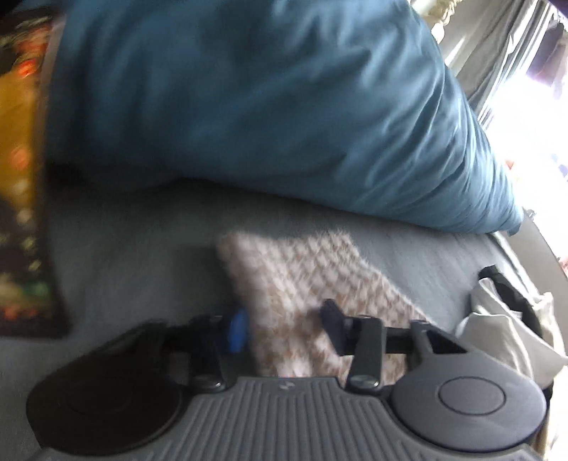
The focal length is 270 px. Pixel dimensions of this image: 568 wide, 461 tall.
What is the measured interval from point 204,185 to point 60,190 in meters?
0.132

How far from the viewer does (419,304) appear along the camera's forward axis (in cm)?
24.4

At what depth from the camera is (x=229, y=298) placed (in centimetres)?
17.0

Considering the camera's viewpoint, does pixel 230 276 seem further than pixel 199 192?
No

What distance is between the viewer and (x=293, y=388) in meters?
0.065

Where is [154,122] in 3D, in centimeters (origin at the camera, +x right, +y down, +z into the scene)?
(-7.3, -6.7, 12.3)

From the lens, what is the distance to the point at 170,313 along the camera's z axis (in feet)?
0.487

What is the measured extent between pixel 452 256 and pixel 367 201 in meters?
0.218

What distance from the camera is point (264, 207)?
0.240m

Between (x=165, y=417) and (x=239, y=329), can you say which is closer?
(x=165, y=417)

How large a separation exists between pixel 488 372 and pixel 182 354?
0.109 metres

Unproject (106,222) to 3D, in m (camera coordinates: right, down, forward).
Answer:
(-0.131, -0.015, 0.162)

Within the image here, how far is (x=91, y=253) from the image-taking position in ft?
0.479

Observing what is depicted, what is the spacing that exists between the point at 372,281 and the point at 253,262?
0.103m

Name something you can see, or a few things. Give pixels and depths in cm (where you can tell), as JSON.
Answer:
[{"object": "big teal pillow", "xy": [249, 106]}, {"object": "bed", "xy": [124, 248], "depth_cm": 15.9}]

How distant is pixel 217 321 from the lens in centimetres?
11.0

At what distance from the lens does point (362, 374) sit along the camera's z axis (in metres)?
0.070
